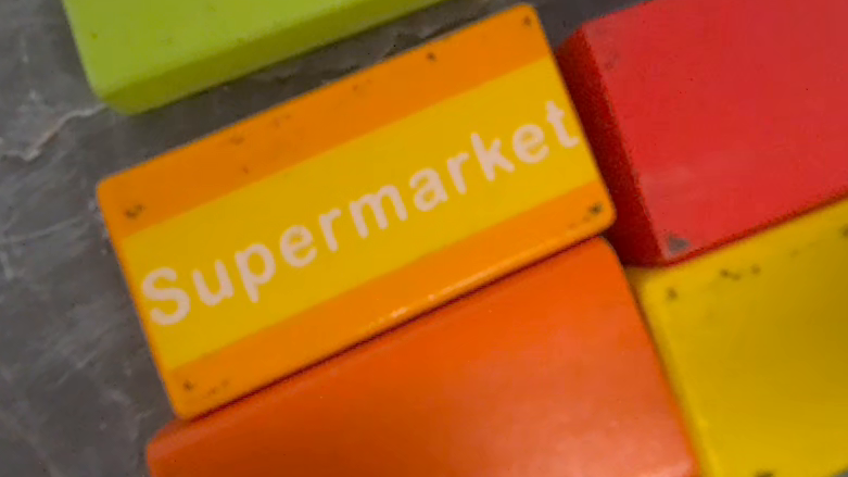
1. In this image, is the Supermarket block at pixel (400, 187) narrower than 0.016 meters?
No.
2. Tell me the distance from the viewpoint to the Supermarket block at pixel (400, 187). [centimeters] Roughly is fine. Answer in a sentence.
From where the picture was taken, the Supermarket block at pixel (400, 187) is about 9 centimeters away.
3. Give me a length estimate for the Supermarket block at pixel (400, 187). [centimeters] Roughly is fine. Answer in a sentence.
Taking its longest dimension, the Supermarket block at pixel (400, 187) measures about 6 centimeters.
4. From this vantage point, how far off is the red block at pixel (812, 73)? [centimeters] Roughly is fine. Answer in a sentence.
The estimated depth of the red block at pixel (812, 73) from the camera is 9 centimeters.
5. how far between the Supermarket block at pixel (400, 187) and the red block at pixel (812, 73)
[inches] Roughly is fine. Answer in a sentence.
The Euclidean distance from the Supermarket block at pixel (400, 187) to the red block at pixel (812, 73) measures 2 inches.
